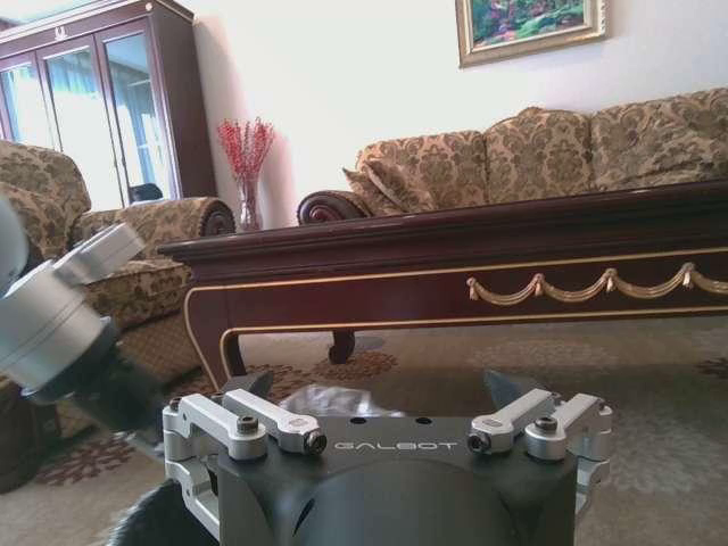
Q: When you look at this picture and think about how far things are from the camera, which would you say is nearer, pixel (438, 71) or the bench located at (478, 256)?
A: the bench located at (478, 256)
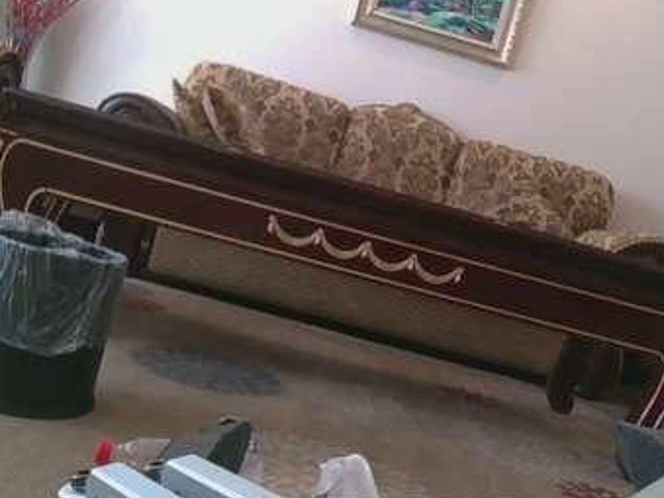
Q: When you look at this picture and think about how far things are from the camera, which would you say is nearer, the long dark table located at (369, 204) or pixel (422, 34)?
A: the long dark table located at (369, 204)
